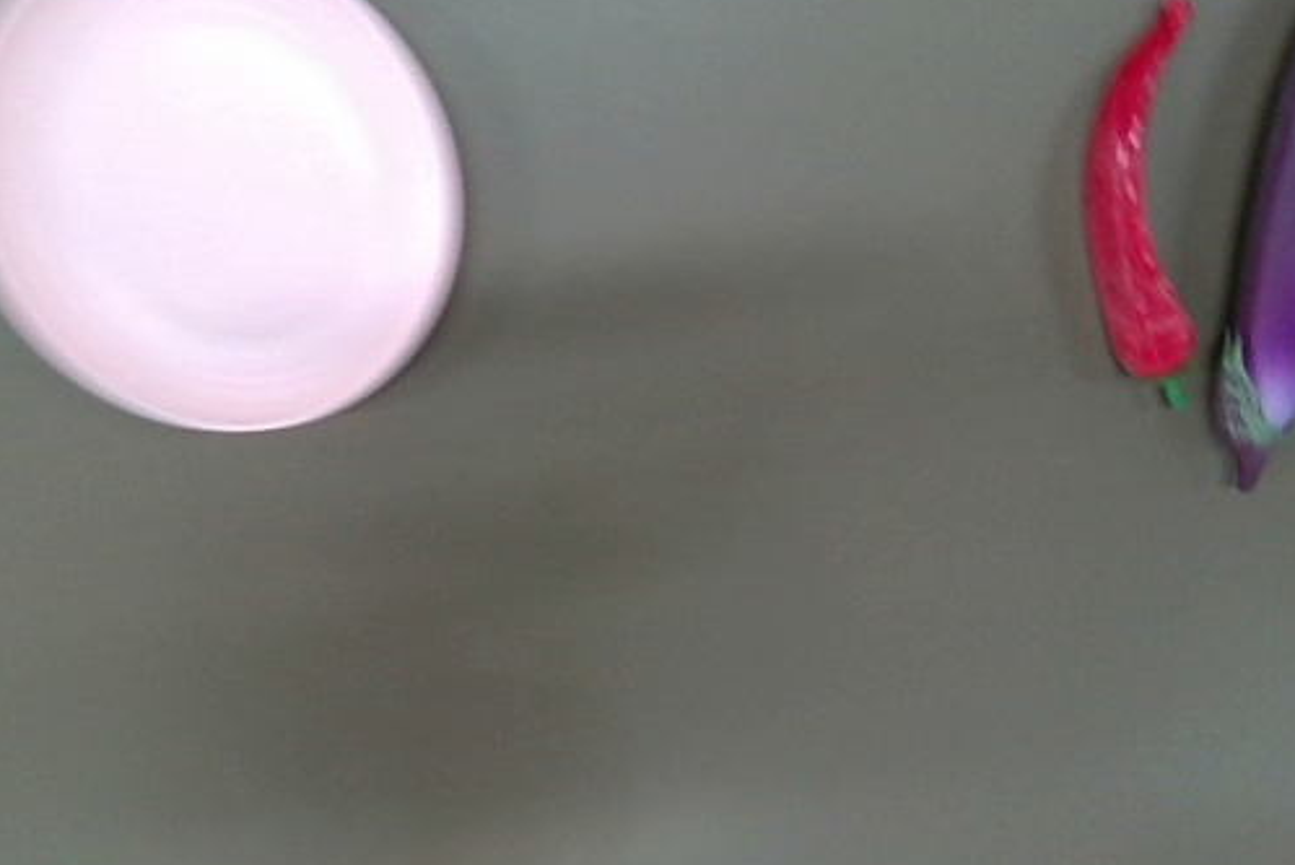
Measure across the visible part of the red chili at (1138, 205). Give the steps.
Actual size ≈ 14.7 cm
Edges: (1137, 37), (1140, 378)
Apparent size = sqrt((1140 - 1137)^2 + (378 - 37)^2) = 341 px
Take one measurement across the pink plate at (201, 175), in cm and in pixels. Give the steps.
Actual size ≈ 20.1 cm
Edges: (30, 344), (368, 6)
Apparent size = sqrt((368 - 30)^2 + (344 - 6)^2) = 478 px
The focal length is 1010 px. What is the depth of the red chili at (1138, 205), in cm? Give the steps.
Depth = focal length * actual size / apparent size = 1010 * 14.7 / 341 = 43.5 cm
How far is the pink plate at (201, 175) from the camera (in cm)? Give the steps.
Depth = focal length * actual size / apparent size = 1010 * 20.1 / 478 = 42.5 cm
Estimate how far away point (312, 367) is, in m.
0.450
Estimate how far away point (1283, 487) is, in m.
0.511
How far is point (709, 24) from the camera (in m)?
0.408
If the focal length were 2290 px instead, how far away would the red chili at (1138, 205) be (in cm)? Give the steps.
Depth = focal length * actual size / apparent size = 2290 * 14.7 / 341 = 98.7 cm
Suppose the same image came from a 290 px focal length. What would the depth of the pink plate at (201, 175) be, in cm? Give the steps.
Depth = focal length * actual size / apparent size = 290 * 20.1 / 478 = 12.2 cm
